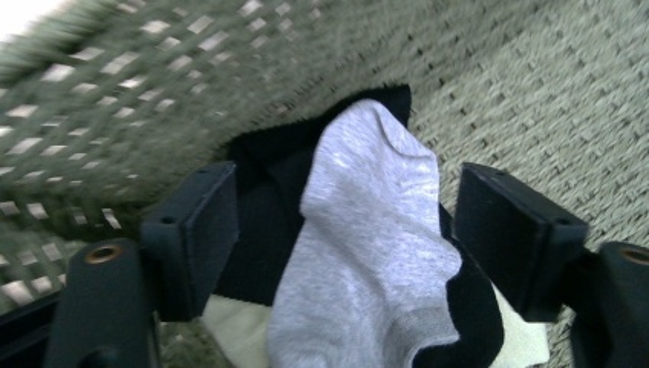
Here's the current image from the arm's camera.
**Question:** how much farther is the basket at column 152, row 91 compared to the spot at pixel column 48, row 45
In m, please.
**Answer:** Looks like 0.035 m.

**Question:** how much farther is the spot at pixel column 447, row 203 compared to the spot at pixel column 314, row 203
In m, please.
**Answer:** Looks like 0.043 m.

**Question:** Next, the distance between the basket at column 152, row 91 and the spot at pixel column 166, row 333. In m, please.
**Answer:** Just about 0.094 m.

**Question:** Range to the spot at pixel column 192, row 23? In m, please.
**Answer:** Maybe 0.096 m.

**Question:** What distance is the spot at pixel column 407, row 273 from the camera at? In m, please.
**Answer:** The spot at pixel column 407, row 273 sits about 0.139 m away.

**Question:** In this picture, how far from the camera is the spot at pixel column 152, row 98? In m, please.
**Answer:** Its depth is about 0.115 m.

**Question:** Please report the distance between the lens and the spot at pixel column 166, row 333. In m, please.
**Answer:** It's roughly 0.133 m from the lens.

